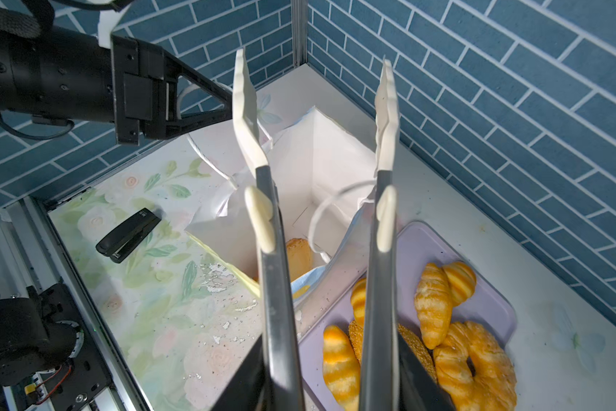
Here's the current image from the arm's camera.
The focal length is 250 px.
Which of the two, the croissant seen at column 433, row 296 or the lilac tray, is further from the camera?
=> the lilac tray
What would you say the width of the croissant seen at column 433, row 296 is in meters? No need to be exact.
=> approx. 0.06m
